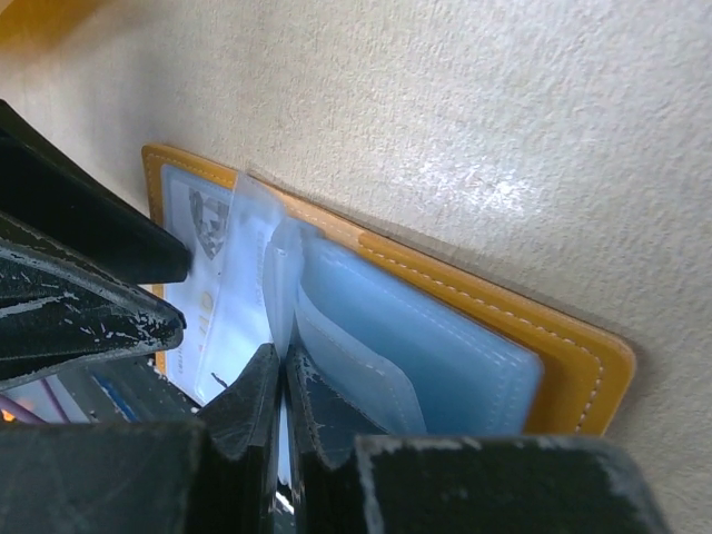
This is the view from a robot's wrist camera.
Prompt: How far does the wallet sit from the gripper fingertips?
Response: About 64 mm

